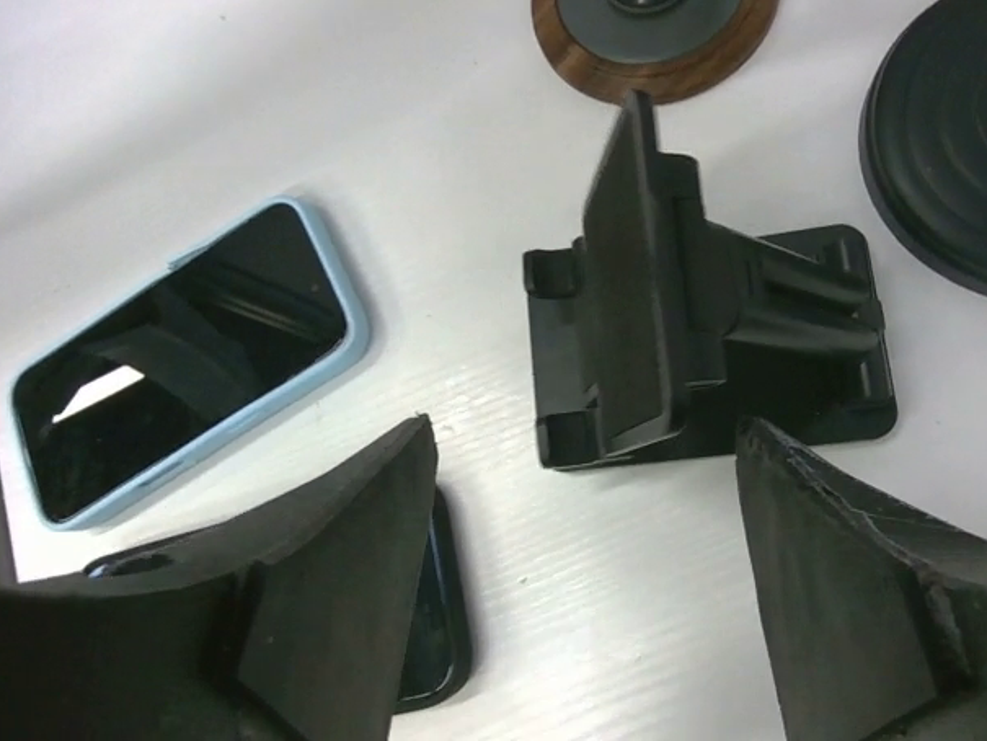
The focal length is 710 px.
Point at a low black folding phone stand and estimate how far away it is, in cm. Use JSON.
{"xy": [703, 325], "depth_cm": 13.7}
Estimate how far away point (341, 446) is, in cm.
26.0
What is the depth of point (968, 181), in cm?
21.6
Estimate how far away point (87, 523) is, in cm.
27.2
